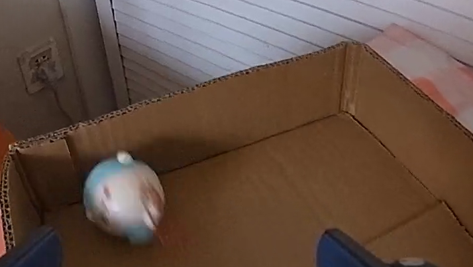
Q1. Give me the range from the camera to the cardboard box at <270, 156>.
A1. Approx. 33.9 cm

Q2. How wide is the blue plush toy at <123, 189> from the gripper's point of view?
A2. Approx. 4.8 cm

